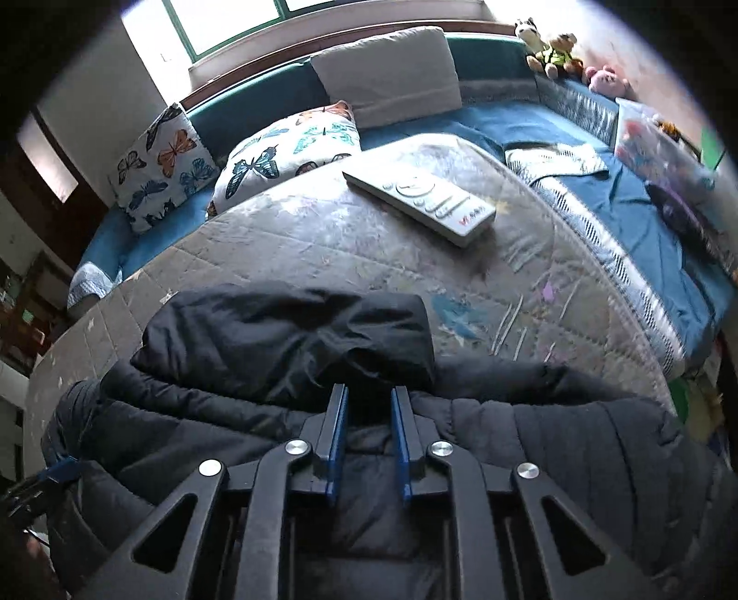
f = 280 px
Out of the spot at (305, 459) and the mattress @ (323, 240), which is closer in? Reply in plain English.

Looking at the spot at (305, 459) and the mattress @ (323, 240), what sits nearer the lens is the spot at (305, 459).

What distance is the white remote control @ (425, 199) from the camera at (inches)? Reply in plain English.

The estimated depth of the white remote control @ (425, 199) from the camera is 7.3 inches.

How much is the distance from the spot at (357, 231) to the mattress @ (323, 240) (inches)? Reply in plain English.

The spot at (357, 231) and the mattress @ (323, 240) sit about 1.0 inches from each other.

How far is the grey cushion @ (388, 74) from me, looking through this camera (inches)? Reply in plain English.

The estimated depth of the grey cushion @ (388, 74) from the camera is 30.1 inches.

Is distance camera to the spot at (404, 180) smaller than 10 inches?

Yes.

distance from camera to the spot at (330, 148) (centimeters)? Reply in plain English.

Along the camera's viewing axis, the spot at (330, 148) is 68.6 centimeters out.

